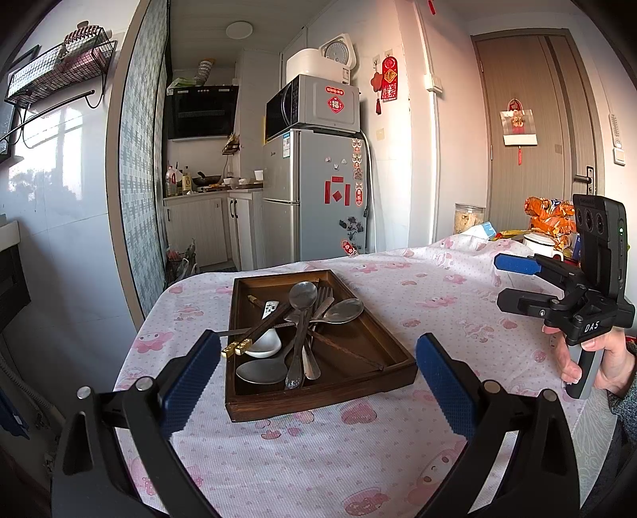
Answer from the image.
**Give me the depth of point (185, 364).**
78 millimeters.

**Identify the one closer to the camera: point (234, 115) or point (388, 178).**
Point (388, 178).

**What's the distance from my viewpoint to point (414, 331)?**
301 millimeters.

